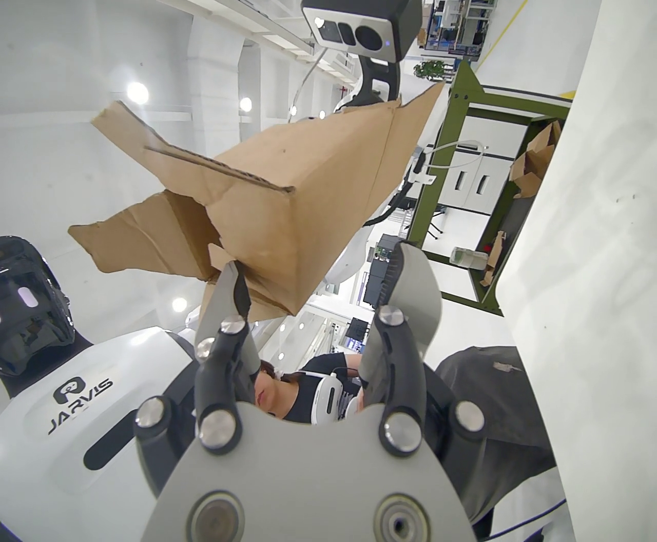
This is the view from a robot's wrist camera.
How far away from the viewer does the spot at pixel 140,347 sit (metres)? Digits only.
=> 0.338
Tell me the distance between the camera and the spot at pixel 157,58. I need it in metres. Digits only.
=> 2.963
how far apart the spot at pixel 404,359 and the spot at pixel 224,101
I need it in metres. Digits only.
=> 4.603
